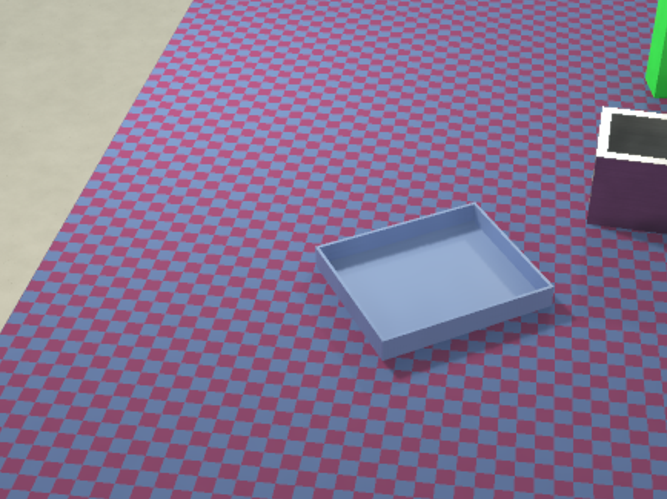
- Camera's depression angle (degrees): 38
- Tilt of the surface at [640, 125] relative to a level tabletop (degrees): 89
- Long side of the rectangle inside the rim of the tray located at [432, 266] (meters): 0.148
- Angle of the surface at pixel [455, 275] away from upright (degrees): 90
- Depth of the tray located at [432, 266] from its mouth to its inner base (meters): 0.017
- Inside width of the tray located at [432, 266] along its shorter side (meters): 0.124
